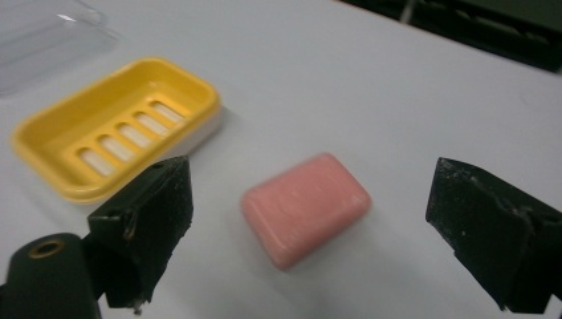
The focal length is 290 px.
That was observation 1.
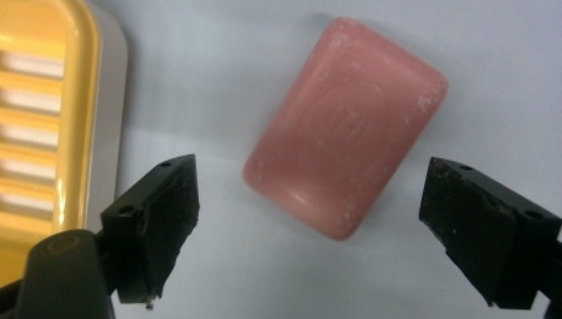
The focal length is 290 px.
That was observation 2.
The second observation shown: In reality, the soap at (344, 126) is 5.2 centimetres wide.
